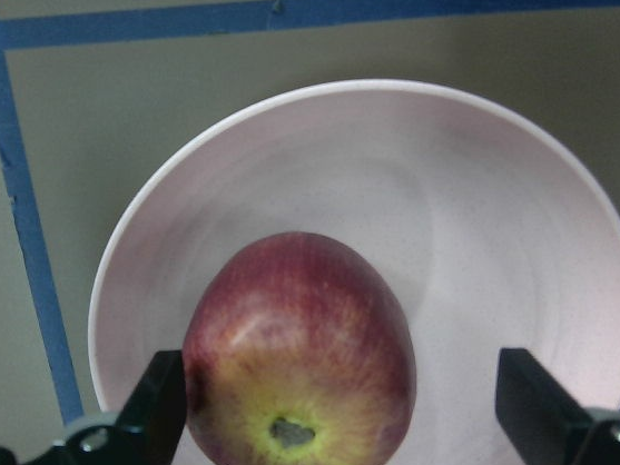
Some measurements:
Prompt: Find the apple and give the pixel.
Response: x=298, y=363

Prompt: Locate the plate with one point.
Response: x=493, y=253

